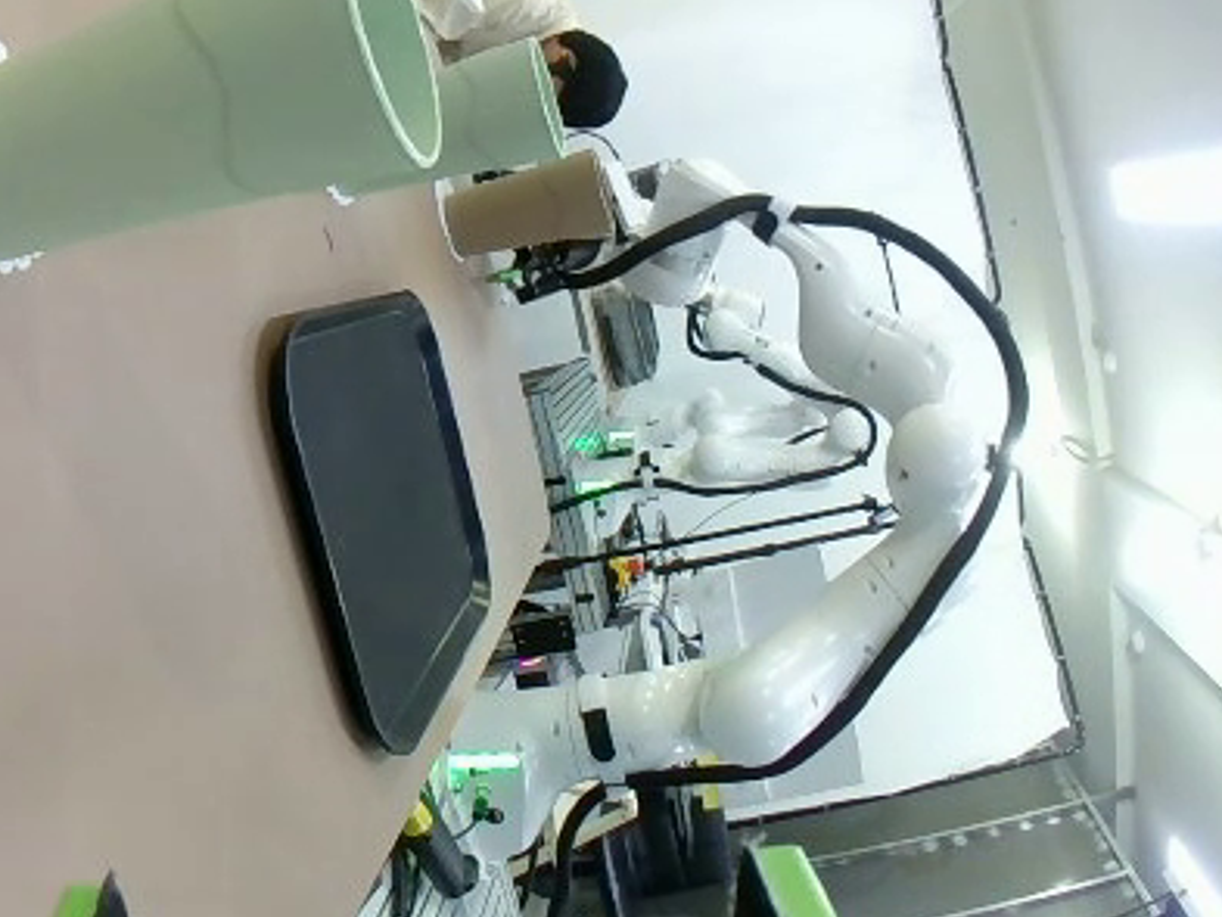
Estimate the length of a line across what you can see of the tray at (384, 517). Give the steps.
True span ≈ 28.8 cm
Edges: (335, 304), (433, 718)
Span in the image = √((433 − 335)² + (718 − 304)²) = 425 px
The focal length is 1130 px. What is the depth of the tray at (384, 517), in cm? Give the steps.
Distance = focal length × true span / span in the image = 1130 × 28.8 / 425 = 76.6 cm
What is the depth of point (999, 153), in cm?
374.7
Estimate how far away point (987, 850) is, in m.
4.055
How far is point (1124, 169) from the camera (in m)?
3.229
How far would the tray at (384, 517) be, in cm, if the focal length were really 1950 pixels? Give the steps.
Distance = focal length × true span / span in the image = 1950 × 28.8 / 425 = 132.1 cm
